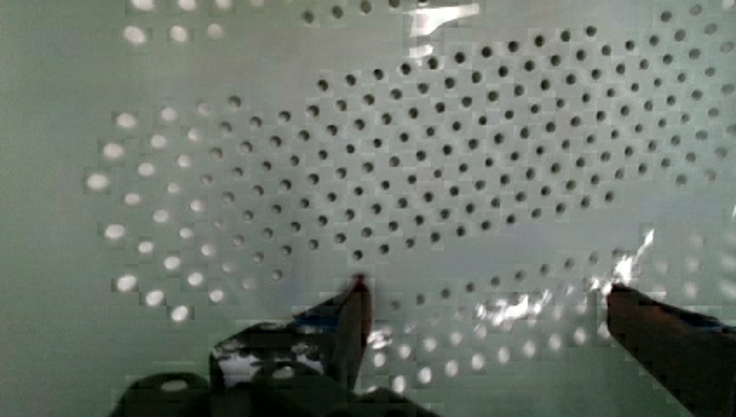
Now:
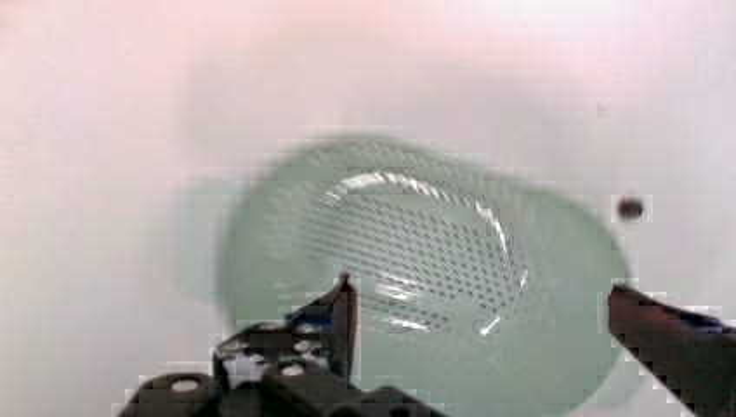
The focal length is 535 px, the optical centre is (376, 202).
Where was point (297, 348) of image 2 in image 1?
on the gripper
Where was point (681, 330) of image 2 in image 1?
on the gripper
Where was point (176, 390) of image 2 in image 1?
on the gripper
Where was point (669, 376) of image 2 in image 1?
on the gripper
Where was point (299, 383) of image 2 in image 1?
on the gripper
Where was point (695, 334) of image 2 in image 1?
on the gripper
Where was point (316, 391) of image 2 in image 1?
on the gripper
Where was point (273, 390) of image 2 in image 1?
on the gripper
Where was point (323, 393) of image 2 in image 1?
on the gripper
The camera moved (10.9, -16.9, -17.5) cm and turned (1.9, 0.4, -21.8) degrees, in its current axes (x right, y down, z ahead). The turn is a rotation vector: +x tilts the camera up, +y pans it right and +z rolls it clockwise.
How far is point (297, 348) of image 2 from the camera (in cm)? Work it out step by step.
In image 1: it moves with the camera, so can't triangulate
Depth: about 11.5 cm
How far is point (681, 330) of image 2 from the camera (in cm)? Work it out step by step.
In image 1: it moves with the camera, so can't triangulate
Depth: about 13.4 cm
